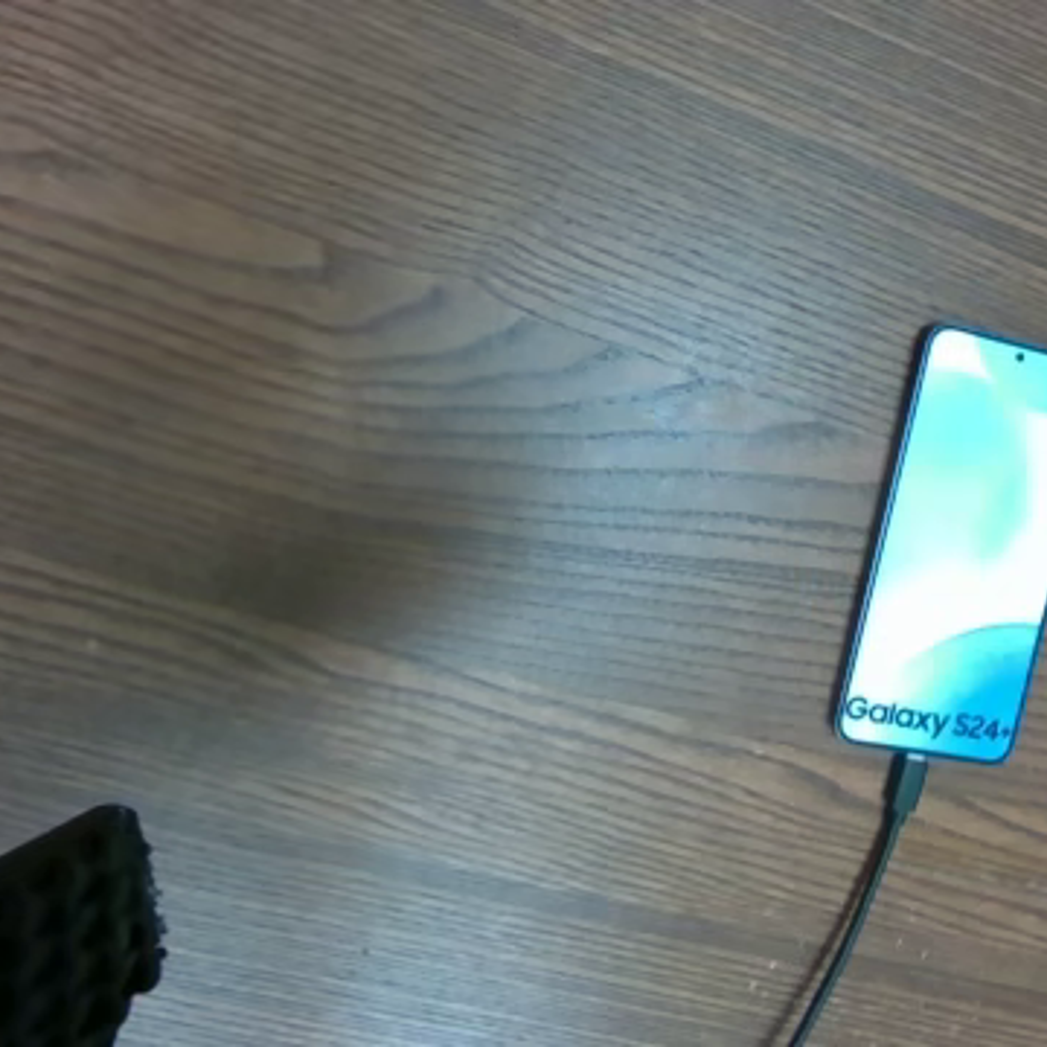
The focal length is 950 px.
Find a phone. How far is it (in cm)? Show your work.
Pixel: (1004, 396)
Opposite edges: (918, 751), (1018, 344)
Size in pixels = sqrt((1018 - 918)**2 + (751 - 344)**2) = 419 px
Physical size ~ 15.5 cm
Depth = focal length * physical size / size in pixels = 950 * 15.5 / 419 = 35.1 cm
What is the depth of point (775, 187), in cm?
32.8
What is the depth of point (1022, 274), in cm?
35.0
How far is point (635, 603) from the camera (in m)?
0.337
